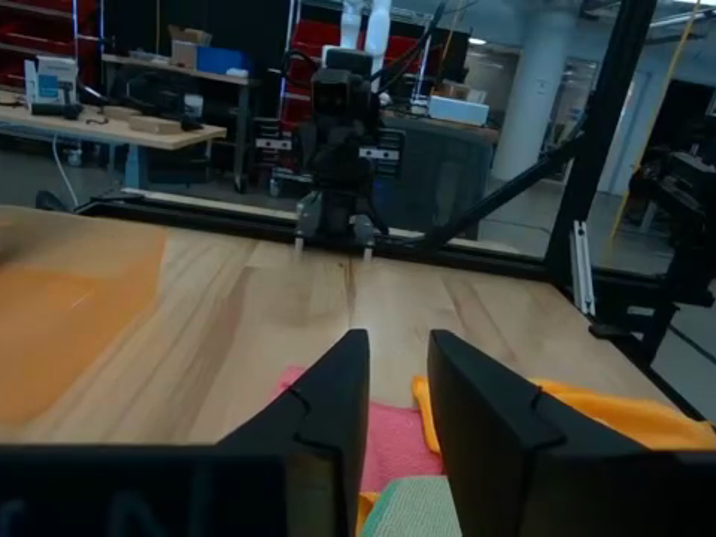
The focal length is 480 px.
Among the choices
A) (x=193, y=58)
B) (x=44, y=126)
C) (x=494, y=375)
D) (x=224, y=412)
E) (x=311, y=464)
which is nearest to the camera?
(x=311, y=464)

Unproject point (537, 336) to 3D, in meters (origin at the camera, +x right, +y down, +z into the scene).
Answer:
(0.211, 0.080, 0.563)

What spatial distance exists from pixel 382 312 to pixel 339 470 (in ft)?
1.607

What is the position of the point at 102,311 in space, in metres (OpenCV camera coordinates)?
(-0.208, 0.035, 0.392)

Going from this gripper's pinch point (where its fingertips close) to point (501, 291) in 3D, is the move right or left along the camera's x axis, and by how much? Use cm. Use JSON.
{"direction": "right", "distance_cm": 19.3}

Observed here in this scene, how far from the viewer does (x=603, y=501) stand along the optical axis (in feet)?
0.142

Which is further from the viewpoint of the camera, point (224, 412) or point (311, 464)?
point (224, 412)

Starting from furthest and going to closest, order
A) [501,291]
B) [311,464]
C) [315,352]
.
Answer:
[501,291] → [315,352] → [311,464]

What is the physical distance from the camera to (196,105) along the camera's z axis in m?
2.887

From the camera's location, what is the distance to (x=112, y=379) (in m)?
0.363

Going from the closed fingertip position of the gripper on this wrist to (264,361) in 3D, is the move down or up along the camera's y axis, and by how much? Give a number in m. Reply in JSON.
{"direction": "down", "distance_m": 0.060}

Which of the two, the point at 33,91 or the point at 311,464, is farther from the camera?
the point at 33,91

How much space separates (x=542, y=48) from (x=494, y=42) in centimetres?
39.0

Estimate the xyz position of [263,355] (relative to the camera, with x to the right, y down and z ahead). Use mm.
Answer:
(-84, 77, 426)

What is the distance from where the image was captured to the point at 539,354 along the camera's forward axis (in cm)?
51.8

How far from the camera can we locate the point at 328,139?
0.560 metres

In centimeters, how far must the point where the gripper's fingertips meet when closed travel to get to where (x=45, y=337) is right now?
30.9

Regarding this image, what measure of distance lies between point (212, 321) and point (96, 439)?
0.563ft

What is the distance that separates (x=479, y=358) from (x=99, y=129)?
2.425 meters

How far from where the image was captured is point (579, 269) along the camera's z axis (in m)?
0.698

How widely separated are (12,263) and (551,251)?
722mm

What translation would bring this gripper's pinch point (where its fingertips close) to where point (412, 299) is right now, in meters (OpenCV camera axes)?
(0.056, 0.018, 0.487)

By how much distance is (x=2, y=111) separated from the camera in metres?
2.078

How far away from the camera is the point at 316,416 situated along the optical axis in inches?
2.58

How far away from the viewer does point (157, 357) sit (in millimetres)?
398

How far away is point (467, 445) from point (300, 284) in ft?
1.679
